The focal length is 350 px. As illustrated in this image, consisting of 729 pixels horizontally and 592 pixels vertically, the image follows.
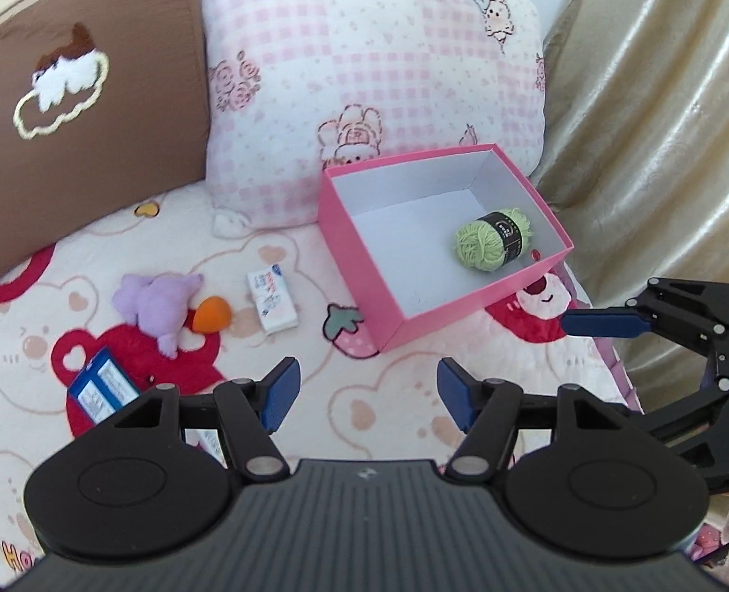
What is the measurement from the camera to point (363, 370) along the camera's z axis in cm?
40.9

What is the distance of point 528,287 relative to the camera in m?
0.510

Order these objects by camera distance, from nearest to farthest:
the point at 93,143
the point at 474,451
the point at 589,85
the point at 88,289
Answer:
the point at 474,451 < the point at 93,143 < the point at 88,289 < the point at 589,85

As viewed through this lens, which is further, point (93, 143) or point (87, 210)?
point (87, 210)

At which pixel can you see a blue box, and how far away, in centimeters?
(101, 385), 31.4 centimeters

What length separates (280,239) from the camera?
46.2 centimetres

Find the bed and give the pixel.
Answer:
(400, 382)

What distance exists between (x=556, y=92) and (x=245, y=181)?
75.5 centimetres

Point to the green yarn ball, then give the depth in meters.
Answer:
[493,239], 0.440 meters

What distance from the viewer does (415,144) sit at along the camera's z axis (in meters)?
0.484

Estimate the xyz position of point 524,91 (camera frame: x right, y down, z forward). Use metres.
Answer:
(0.294, -0.372, 0.512)

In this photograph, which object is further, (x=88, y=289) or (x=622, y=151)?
(x=622, y=151)

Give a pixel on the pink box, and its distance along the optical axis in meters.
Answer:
(362,274), 0.388 meters

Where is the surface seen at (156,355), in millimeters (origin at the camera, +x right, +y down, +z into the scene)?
(-248, 73, 363)

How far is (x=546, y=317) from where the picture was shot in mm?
486

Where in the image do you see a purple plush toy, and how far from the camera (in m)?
(156, 305), 0.354 m

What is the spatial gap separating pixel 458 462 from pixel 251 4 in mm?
478

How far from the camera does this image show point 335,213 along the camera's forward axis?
400mm

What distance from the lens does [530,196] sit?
46.2 centimetres

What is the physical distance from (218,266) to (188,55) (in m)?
0.280

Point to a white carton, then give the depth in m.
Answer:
(273, 301), 0.410 m

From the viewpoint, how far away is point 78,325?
0.346m

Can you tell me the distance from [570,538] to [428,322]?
336 millimetres
